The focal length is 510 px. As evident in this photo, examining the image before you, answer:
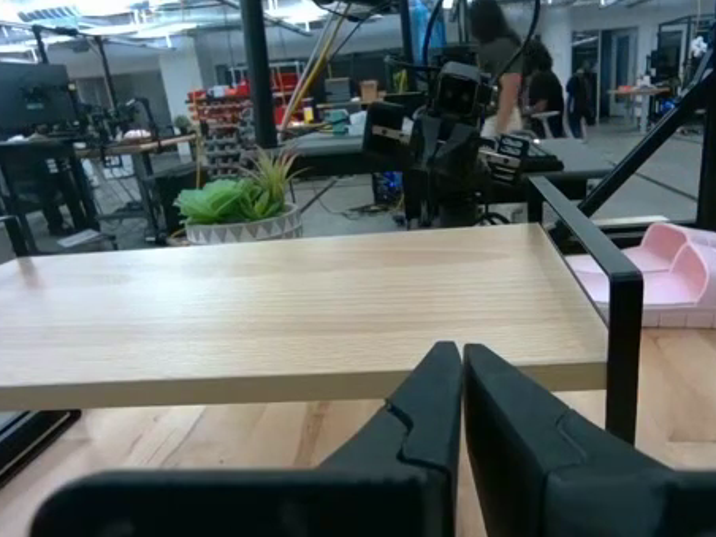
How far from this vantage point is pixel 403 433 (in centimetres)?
6.6

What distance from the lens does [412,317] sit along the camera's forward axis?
0.248 metres

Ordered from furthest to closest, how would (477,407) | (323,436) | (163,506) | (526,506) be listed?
(323,436)
(477,407)
(526,506)
(163,506)

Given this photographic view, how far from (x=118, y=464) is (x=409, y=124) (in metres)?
0.426

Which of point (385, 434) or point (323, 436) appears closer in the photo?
point (385, 434)

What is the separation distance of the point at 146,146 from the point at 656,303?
4266 millimetres

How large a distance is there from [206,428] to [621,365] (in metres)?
0.340

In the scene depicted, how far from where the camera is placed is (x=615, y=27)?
3869 millimetres

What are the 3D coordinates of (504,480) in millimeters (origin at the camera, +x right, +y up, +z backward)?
(21, -30, -71)

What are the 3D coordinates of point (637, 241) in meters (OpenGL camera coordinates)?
(0.398, 0.039, -0.692)

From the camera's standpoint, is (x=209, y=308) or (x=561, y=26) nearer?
(x=209, y=308)

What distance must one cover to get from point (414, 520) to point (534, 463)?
29 mm

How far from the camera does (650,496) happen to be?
3.5 cm

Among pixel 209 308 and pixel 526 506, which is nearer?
pixel 526 506

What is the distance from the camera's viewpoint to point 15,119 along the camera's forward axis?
4.056 meters

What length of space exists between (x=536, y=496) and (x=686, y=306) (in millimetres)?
490

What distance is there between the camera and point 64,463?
0.398 metres

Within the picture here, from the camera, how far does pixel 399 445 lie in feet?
0.206

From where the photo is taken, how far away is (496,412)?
0.073 meters

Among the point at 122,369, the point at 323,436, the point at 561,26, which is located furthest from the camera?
the point at 561,26

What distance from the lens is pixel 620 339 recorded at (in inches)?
7.12

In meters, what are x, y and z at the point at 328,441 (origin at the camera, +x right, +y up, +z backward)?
(-0.021, -0.127, -0.381)

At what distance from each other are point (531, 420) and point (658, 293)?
0.503m
